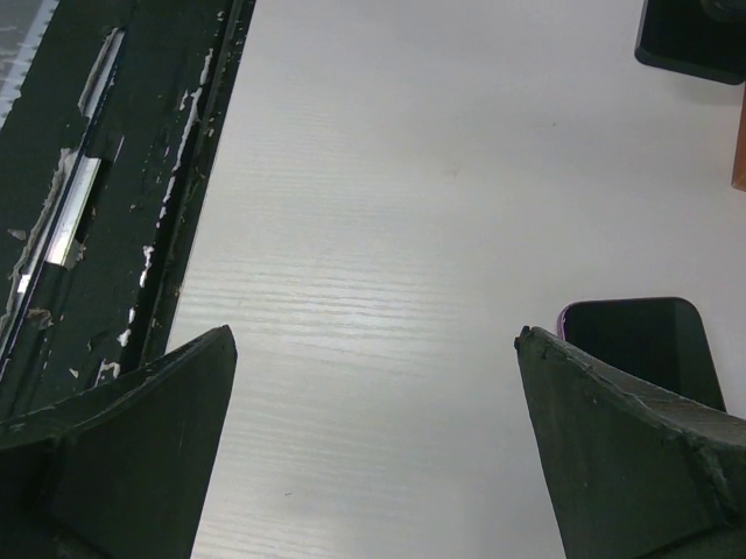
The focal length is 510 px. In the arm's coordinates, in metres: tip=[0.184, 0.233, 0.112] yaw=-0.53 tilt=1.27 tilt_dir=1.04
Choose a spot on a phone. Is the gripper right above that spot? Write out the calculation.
Phone: pixel (642, 334)
Going straight down, the gripper lands at: (375, 396)
Offset right in the image ≈ 0.132 m
Offset up in the image ≈ 0.028 m
Image right, in the arm's axes = (cos(yaw), sin(yaw)) = (cos(-0.53), sin(-0.53)) = (0.863, -0.506)
Image up, in the arm's axes = (-sin(yaw), cos(yaw)) = (0.506, 0.863)
Move = offset right · image right + offset up · image up = 0.132 · (0.863, -0.506) + 0.028 · (0.506, 0.863) = (0.128, -0.043) m
New position = tip + move = (0.184, 0.233) + (0.128, -0.043) = (0.312, 0.190) m
Length of the move = √(0.128² + (-0.043)²) = 0.135 m
Lined up (within 0.02 m)? 0.135 ≥ 0.02, so no
